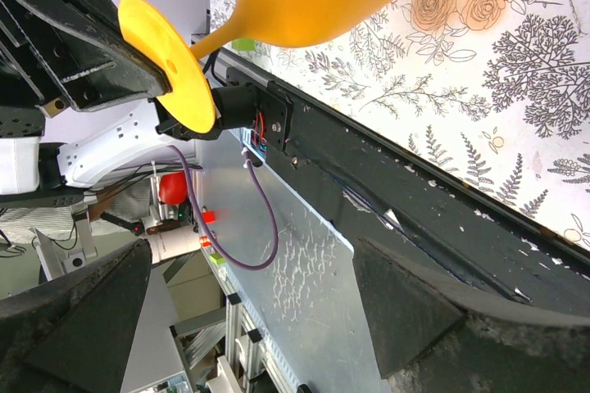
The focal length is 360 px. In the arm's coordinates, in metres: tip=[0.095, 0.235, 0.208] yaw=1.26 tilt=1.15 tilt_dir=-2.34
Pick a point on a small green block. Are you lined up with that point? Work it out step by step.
Small green block: at (243, 47)
Going straight down, the gripper lands at: (531, 166)
Error right in the picture ≈ -0.406 m
Error up in the picture ≈ 0.057 m
Picture right, in the arm's axes = (cos(yaw), sin(yaw)) = (cos(1.26), sin(1.26)) = (0.306, 0.952)
Picture up, in the arm's axes = (-sin(yaw), cos(yaw)) = (-0.952, 0.306)
Move = error right × picture right + error up × picture up = -0.406 × (0.306, 0.952) + 0.057 × (-0.952, 0.306) = (-0.178, -0.369) m
Goal = tip + move = (0.095, 0.235) + (-0.178, -0.369) = (-0.083, -0.134) m
Length of the move = √((-0.178)² + (-0.369)²) = 0.410 m
Lined up (within 0.02 m)? 0.410 ≥ 0.02, so no
